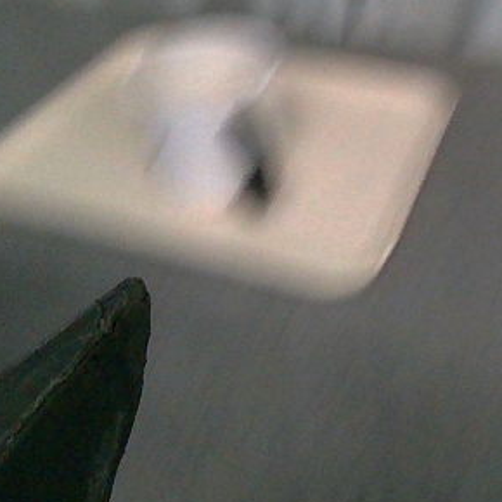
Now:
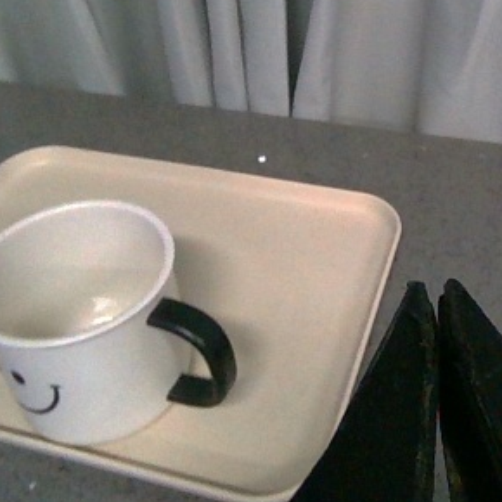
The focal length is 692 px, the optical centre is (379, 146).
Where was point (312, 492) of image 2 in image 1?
on the gripper
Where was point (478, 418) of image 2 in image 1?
on the gripper
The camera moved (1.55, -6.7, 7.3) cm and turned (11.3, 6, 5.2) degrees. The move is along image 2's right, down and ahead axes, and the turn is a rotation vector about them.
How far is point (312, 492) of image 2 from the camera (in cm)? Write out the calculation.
In image 1: it moves with the camera, so can't triangulate
Estimated depth ≈ 6.2 cm
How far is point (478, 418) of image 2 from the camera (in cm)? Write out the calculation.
In image 1: it moves with the camera, so can't triangulate
Estimated depth ≈ 7.3 cm
